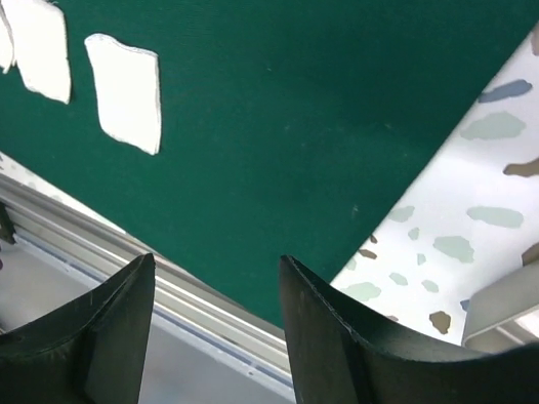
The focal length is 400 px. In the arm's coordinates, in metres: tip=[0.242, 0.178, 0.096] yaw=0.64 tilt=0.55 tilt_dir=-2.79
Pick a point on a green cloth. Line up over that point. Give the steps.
Green cloth: at (319, 75)
Spot straight below the gripper: (302, 148)
Error right in the image ≈ 0.003 m
Error up in the image ≈ 0.039 m
Image right, in the arm's axes = (cos(yaw), sin(yaw)) = (cos(0.64), sin(0.64)) = (0.802, 0.597)
Image up, in the arm's axes = (-sin(yaw), cos(yaw)) = (-0.597, 0.802)
Move = error right × image right + error up × image up = 0.003 × (0.802, 0.597) + 0.039 × (-0.597, 0.802) = (-0.021, 0.033) m
Goal = tip + move = (0.242, 0.178) + (-0.021, 0.033) = (0.221, 0.211) m
Distance to move = √((-0.021)² + 0.033²) = 0.039 m
Already lined up (within 0.02 m)? 0.039 ≥ 0.02, so no
